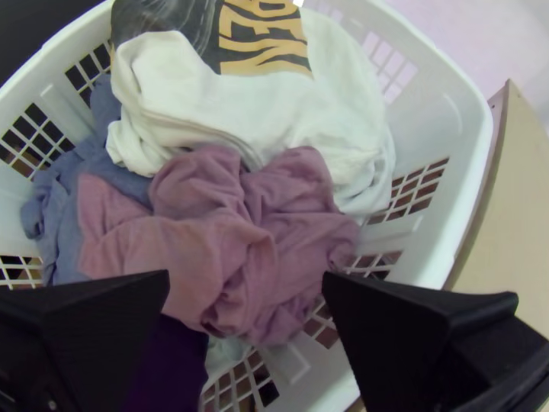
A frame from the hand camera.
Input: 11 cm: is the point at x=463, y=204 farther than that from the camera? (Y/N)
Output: Y
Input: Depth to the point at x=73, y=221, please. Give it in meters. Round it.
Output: 0.21
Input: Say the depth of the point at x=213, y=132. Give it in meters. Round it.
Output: 0.19
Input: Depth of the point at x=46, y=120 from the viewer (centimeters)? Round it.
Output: 21
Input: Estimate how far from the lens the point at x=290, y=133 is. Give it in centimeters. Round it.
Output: 23
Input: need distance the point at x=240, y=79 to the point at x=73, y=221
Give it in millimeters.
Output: 217
